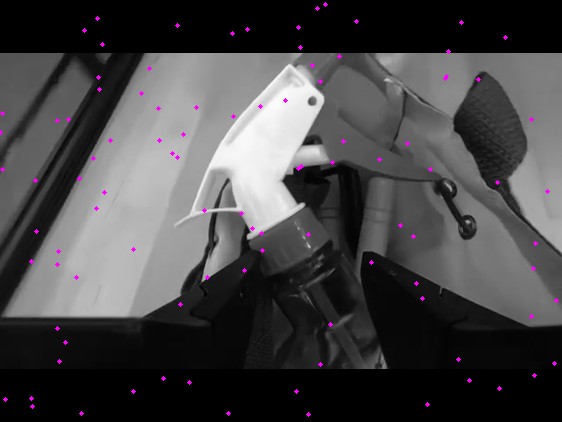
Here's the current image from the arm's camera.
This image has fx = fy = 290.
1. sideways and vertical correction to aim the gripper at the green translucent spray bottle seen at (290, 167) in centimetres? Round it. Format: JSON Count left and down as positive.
{"left_cm": 1, "down_cm": -3}
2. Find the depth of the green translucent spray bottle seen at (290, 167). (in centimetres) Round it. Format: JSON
{"value_cm": 12}
